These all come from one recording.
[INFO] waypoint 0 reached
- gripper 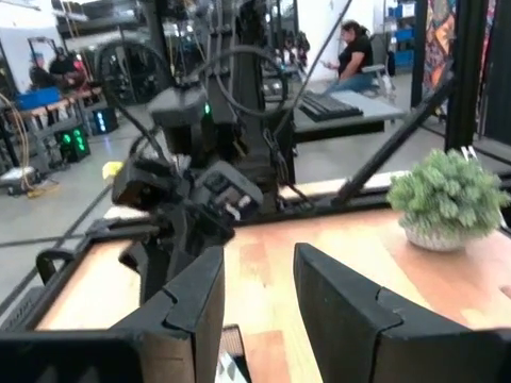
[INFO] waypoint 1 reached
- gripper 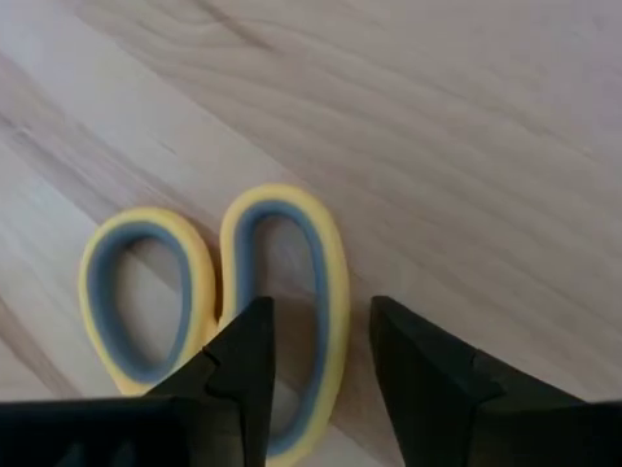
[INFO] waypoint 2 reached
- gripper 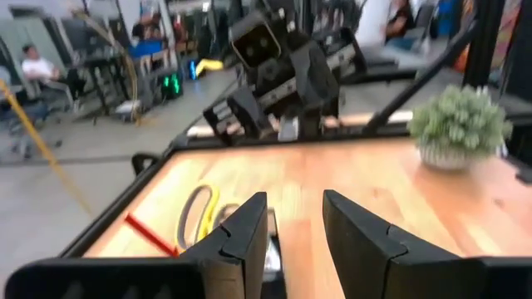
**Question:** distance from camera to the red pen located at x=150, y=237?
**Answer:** 22.7 cm

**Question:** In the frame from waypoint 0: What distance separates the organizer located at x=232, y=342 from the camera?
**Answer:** 38.4 cm

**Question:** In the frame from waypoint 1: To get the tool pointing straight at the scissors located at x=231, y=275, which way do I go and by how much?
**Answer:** 2.3 cm to the left, 1.2 cm up

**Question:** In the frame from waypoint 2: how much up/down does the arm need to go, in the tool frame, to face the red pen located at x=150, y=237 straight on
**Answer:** 9.0 cm down

